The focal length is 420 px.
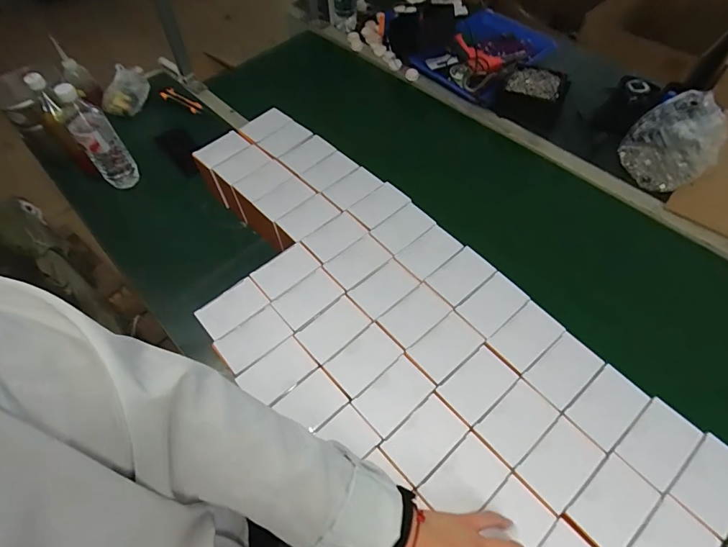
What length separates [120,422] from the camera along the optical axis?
26.2cm

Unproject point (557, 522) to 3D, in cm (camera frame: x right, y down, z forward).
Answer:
(21.4, 27.6, 46.4)

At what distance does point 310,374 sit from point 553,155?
819mm

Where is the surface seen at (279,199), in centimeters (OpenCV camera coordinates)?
(-15.4, -13.6, 76.5)

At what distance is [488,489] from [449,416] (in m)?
0.090

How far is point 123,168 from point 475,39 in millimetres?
967

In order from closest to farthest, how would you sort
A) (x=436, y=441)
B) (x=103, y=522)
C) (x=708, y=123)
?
1. (x=103, y=522)
2. (x=436, y=441)
3. (x=708, y=123)

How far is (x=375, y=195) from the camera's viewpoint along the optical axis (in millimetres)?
755

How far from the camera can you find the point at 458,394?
0.549m

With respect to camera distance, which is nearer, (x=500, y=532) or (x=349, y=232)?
(x=500, y=532)

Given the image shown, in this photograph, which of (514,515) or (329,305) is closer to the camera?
(514,515)

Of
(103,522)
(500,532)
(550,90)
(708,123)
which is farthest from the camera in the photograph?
(550,90)

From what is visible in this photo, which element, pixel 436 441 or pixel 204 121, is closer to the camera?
pixel 436 441

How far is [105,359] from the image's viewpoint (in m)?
0.266

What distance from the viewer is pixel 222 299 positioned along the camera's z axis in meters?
0.639

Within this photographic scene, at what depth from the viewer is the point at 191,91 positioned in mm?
1112

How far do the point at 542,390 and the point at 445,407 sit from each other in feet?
0.421

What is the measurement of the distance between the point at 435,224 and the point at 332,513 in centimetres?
48.4

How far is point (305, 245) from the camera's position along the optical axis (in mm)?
695

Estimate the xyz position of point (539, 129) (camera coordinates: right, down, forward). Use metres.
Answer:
(0.430, -0.352, 1.029)

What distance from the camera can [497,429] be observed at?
0.524 meters

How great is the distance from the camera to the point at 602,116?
1.056 metres

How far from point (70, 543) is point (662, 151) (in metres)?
1.113
